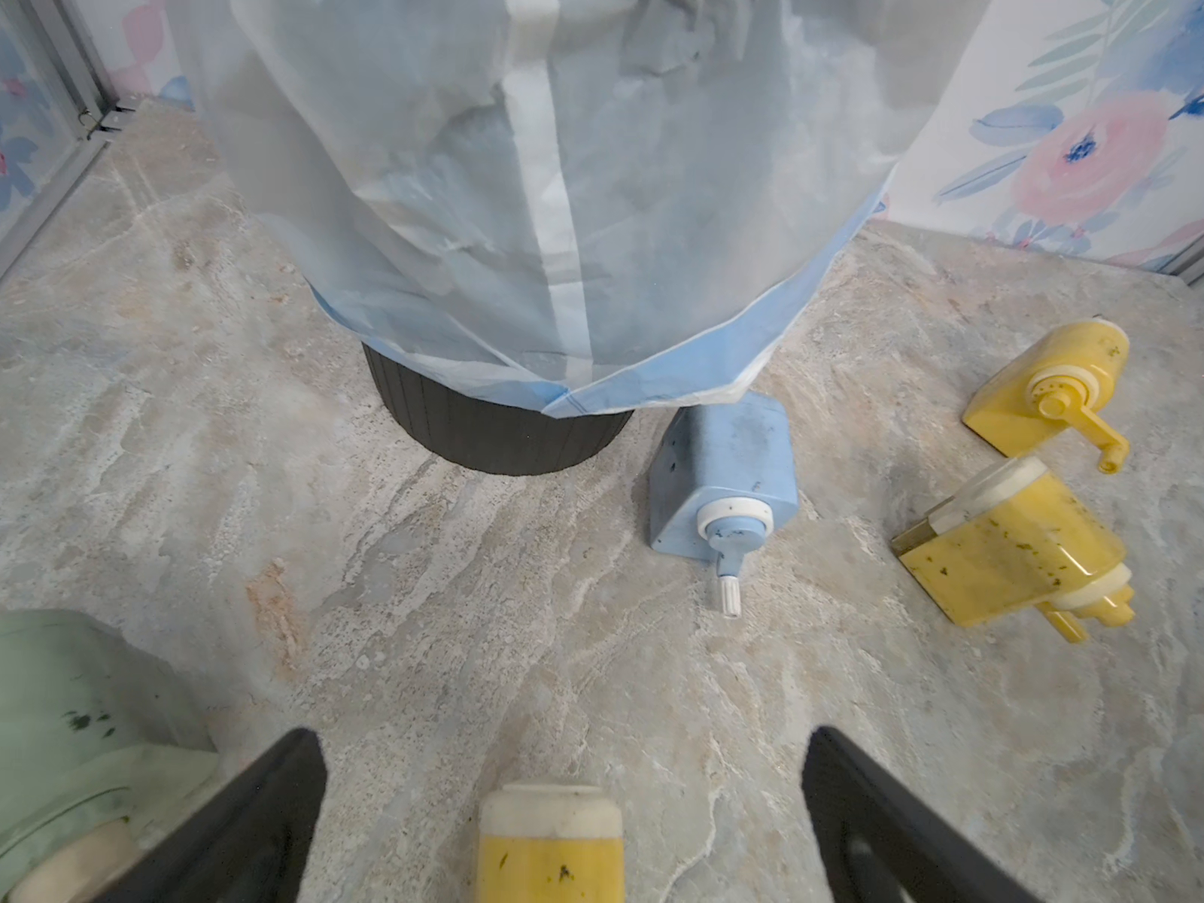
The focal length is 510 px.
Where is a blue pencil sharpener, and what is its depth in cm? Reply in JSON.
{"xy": [723, 468], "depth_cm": 23.9}
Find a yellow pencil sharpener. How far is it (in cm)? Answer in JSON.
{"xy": [1009, 547], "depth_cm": 26.9}
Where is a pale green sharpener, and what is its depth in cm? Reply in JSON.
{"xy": [31, 731], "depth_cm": 14.1}
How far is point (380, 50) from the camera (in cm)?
8.7
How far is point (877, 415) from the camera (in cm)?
39.1
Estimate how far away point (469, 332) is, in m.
0.178
